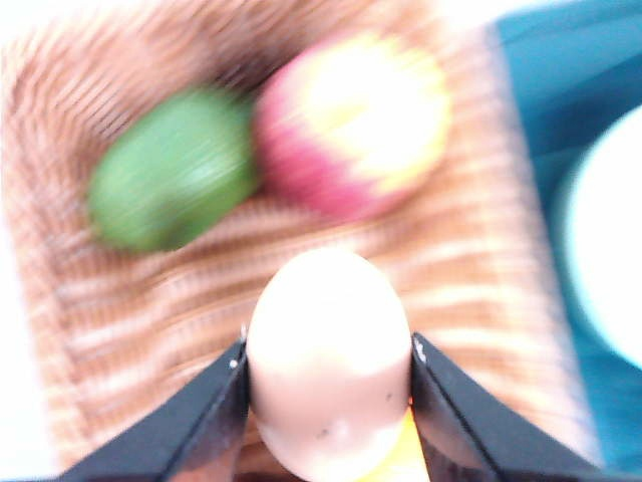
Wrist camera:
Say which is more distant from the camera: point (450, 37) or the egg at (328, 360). Of point (450, 37) and the egg at (328, 360), the one with the larger depth is point (450, 37).
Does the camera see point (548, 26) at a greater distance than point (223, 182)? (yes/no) Yes.
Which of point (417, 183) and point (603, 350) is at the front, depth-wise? For point (417, 183) versus point (603, 350), closer to the camera is point (417, 183).
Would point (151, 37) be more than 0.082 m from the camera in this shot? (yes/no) Yes.
